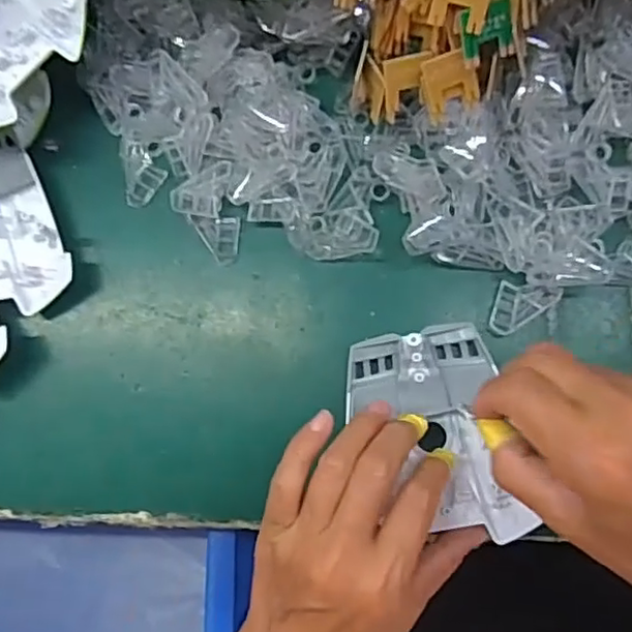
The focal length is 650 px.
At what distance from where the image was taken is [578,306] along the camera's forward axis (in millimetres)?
345

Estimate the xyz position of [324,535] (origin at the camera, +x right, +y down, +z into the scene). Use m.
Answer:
(0.004, 0.095, 0.276)

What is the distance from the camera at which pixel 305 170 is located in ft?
1.16

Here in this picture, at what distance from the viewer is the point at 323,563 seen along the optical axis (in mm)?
271

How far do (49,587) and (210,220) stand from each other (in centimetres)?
60.0

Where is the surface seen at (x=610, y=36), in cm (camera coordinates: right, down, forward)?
(15.0, -14.1, 33.9)

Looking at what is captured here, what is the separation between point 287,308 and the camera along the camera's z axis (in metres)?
0.36

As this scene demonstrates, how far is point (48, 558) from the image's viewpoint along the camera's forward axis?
76.0 cm

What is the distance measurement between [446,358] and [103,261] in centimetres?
20.4

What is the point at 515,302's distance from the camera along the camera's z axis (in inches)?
13.48

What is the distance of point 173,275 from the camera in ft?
1.22

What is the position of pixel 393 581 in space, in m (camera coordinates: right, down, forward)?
(0.033, 0.113, 0.269)

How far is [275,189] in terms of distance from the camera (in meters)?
0.36

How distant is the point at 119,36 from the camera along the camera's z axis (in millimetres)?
379

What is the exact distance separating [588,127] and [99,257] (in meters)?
0.28

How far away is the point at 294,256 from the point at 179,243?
0.215 ft
